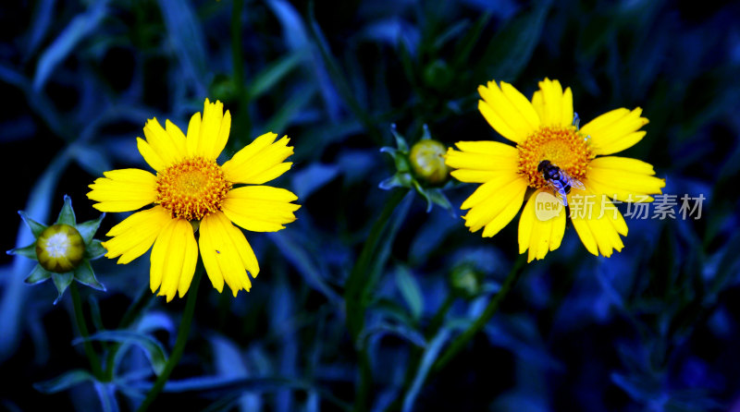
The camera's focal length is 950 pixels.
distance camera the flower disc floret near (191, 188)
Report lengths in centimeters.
It's roughly 20.3 cm from the lens.
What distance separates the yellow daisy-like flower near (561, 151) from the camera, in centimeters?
The camera is 21.3 cm from the yellow daisy-like flower near (561, 151).
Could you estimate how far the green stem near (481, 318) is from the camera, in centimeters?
Roughly 22.1 cm from the viewpoint.
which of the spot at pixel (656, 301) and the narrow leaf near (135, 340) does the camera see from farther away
The farther one is the spot at pixel (656, 301).
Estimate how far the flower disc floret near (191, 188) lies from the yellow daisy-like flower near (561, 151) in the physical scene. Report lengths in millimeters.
My estimate is 82 mm.
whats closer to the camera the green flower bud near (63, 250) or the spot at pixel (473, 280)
The green flower bud near (63, 250) is the nearer one.
